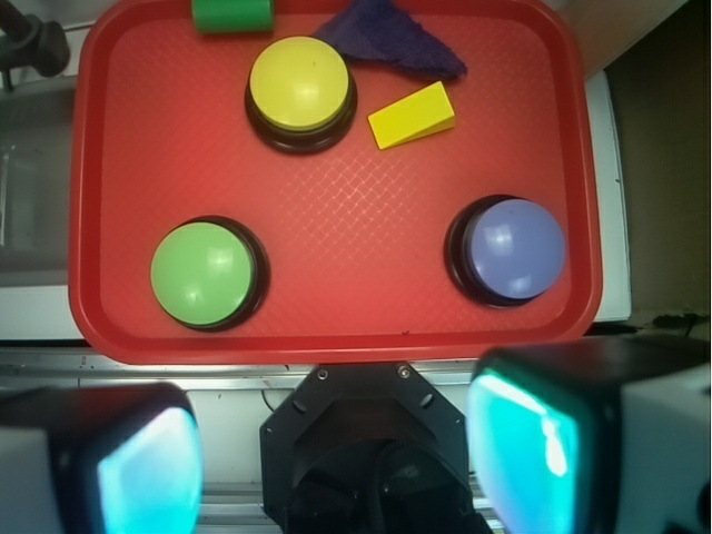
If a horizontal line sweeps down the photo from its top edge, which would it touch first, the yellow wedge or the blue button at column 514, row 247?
the yellow wedge

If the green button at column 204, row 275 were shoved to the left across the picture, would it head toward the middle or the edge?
the edge

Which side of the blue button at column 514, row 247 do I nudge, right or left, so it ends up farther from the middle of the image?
left

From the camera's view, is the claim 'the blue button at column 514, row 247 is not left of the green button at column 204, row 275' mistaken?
no

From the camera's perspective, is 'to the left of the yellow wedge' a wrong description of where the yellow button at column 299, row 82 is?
no

